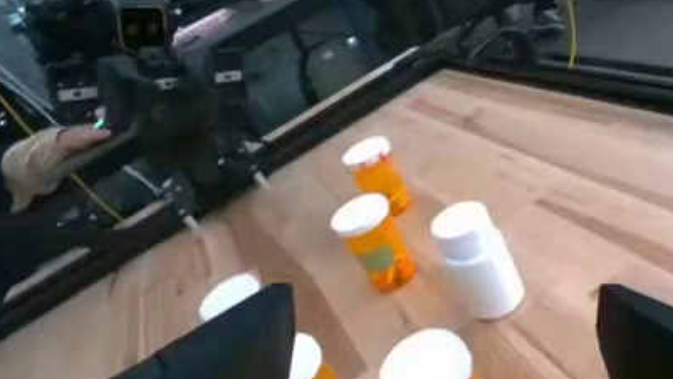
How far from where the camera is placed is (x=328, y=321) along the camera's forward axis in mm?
422

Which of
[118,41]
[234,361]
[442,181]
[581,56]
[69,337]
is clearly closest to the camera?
[234,361]

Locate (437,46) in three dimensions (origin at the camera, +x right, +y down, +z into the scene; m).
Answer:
(0.160, -0.226, 0.853)

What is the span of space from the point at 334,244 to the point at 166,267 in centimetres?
25.4

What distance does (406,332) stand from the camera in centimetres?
36.6

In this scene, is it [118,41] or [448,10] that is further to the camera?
[448,10]

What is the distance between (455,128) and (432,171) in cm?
8.9

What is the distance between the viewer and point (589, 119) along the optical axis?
1.576ft

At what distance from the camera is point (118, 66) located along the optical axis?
20.72 inches

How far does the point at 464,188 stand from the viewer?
1.595 ft

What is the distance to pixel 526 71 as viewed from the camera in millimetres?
628

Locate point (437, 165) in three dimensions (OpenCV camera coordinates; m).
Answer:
(0.105, -0.025, 0.555)

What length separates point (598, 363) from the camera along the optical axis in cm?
27.1

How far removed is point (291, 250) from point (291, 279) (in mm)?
49

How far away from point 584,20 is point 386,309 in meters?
3.538

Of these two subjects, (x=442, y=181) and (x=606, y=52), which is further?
(x=606, y=52)

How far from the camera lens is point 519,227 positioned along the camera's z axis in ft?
1.318

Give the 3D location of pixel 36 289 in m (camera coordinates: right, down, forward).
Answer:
(-0.408, 0.138, 0.786)

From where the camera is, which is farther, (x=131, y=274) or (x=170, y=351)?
(x=131, y=274)

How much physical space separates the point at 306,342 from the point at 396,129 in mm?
431

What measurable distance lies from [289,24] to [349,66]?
2.087m

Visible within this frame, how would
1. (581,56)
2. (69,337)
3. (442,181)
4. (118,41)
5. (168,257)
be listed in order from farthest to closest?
1. (581,56)
2. (168,257)
3. (69,337)
4. (118,41)
5. (442,181)

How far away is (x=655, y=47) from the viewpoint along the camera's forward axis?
8.541 ft
